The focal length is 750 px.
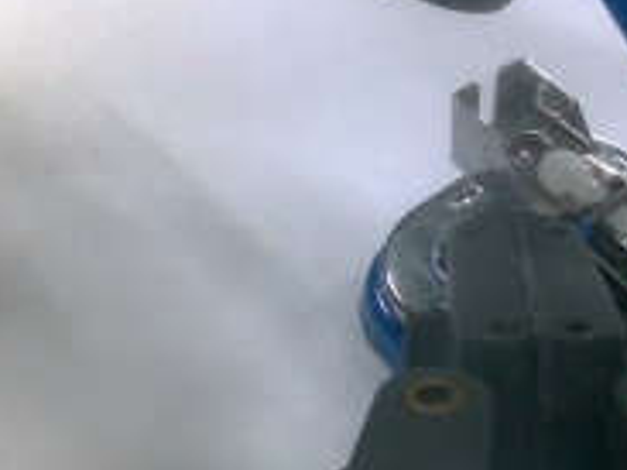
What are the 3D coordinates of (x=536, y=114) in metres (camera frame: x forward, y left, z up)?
(0.095, -0.029, 0.016)

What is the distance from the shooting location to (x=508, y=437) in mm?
72

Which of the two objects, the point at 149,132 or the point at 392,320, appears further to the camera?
the point at 149,132

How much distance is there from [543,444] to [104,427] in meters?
0.08

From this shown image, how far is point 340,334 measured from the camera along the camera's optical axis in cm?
13.4

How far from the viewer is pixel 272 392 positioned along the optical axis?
130 mm

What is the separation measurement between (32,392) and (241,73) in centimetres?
8.7

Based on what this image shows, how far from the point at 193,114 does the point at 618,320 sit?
0.13 meters

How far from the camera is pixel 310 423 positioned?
12.5 cm

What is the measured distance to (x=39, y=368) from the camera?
0.14m

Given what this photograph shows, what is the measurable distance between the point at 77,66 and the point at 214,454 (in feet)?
0.38

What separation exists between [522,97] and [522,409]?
0.140 feet

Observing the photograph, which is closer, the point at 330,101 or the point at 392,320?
the point at 392,320

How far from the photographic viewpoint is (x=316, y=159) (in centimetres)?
16.3

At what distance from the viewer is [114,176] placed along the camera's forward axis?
0.556 feet

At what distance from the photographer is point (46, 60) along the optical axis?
0.658ft

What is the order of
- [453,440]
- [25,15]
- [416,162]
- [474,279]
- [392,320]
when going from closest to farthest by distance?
[453,440] → [474,279] → [392,320] → [416,162] → [25,15]

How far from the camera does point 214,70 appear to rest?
0.19m

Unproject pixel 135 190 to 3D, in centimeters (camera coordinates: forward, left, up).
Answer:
(16.6, 3.7, 0.9)

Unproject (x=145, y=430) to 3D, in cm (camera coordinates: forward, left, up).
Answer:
(13.0, 2.7, -3.2)

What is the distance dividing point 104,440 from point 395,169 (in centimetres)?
7.5

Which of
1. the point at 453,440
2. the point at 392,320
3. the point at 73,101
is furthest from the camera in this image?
the point at 73,101

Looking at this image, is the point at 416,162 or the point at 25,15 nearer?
the point at 416,162
